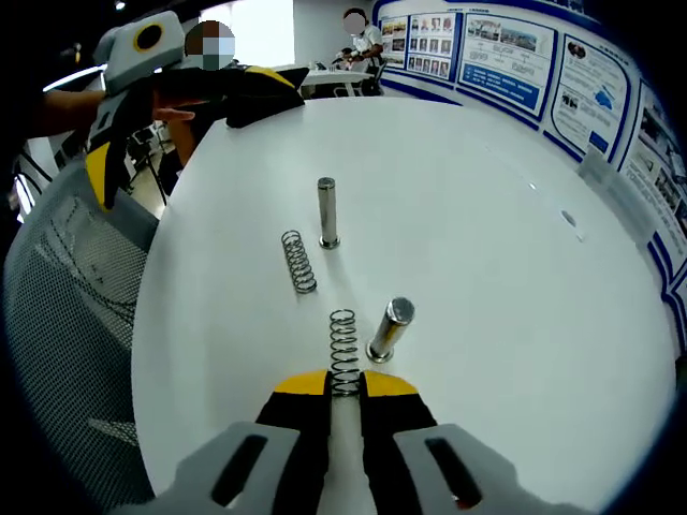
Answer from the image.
The smooth white desk located at (483,237) is at a depth of 7.7 inches.
Looking at the point at (485,256) and the short coiled steel spring located at (341,348), the one further back is the point at (485,256).
The camera sees the point at (470,96) at a depth of 68.6 inches.
The Euclidean distance from the smooth white desk located at (483,237) to the short coiled steel spring located at (341,348) measures 6.7 inches.
